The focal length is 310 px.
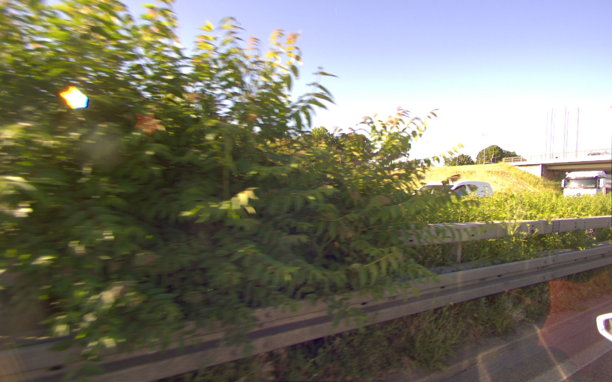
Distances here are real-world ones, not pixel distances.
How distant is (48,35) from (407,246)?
2.27 meters

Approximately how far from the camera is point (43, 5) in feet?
3.44

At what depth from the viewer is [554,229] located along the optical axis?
4857 millimetres

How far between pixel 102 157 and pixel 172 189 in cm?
42

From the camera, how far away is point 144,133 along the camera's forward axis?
1710 mm

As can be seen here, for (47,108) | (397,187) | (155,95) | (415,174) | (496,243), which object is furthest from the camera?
(496,243)

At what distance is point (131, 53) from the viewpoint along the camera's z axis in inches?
72.4

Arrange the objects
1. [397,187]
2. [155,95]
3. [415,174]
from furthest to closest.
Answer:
[397,187], [415,174], [155,95]

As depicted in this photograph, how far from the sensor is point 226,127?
1816 millimetres

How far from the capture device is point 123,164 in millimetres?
1689

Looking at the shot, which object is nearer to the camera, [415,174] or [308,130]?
[308,130]

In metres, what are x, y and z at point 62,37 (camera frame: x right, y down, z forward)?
(-0.94, -0.57, 1.20)

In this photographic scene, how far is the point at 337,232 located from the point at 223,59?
1.32m

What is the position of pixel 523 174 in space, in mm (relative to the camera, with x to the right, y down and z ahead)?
(38087, -3270, 55626)

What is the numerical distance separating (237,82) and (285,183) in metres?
0.72

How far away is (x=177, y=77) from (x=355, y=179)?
1398mm

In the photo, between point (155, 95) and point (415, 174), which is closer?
point (155, 95)

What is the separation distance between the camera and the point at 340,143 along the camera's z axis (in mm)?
2573

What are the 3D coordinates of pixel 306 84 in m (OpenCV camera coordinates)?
(-0.01, -0.61, 1.84)

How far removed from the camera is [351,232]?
2.20 m

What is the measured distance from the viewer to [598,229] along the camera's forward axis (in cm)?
662

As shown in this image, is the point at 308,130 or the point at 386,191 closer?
the point at 308,130

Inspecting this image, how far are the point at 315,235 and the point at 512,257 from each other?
105 inches
